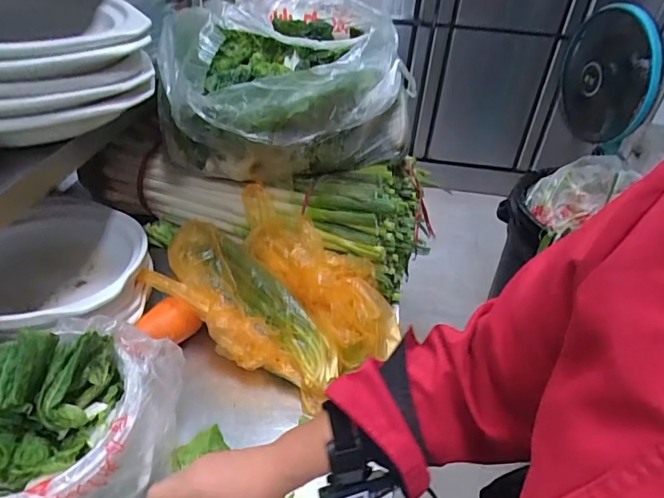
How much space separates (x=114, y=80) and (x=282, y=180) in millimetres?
329

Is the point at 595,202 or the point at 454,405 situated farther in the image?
the point at 595,202

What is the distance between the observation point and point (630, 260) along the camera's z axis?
20.5cm

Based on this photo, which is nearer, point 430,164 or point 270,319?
point 270,319

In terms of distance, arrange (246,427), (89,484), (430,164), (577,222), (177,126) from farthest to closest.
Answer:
(430,164), (577,222), (177,126), (246,427), (89,484)

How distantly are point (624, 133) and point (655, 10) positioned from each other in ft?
1.603

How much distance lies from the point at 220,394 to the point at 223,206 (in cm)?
37.2

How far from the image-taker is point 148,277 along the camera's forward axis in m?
0.742

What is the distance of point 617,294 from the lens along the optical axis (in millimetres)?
204

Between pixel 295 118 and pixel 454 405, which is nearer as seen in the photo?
pixel 454 405

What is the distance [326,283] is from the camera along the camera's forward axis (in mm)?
691

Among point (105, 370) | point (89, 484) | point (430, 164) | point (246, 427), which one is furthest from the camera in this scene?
point (430, 164)

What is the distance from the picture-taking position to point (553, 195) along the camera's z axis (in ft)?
4.598

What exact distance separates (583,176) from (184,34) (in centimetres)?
121.7

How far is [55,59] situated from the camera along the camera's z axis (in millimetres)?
500

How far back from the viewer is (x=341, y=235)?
2.674ft

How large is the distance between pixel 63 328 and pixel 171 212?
0.429 meters

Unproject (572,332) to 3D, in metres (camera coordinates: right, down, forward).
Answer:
(0.117, 0.040, 0.224)

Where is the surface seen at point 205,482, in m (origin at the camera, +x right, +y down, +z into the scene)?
(-0.111, 0.205, 0.405)

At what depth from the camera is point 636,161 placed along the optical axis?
180.1 cm

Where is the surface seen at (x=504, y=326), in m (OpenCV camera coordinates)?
(0.127, 0.057, 0.339)

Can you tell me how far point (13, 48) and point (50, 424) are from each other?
39.4 cm

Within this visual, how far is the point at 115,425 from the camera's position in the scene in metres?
0.472
